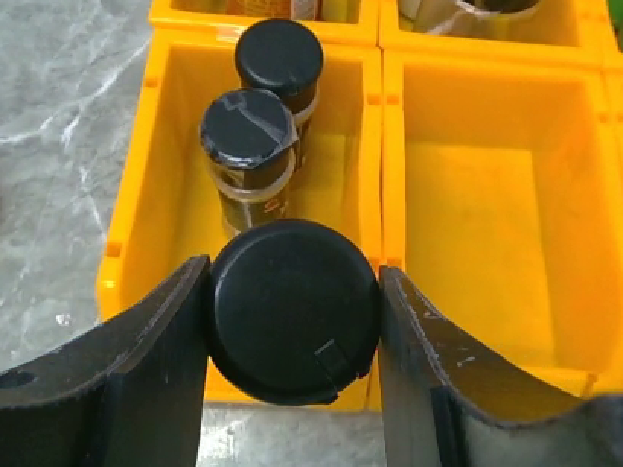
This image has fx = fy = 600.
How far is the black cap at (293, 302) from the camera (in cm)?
12.9
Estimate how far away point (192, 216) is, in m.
0.347
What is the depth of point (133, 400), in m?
0.081
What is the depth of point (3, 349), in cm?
31.0
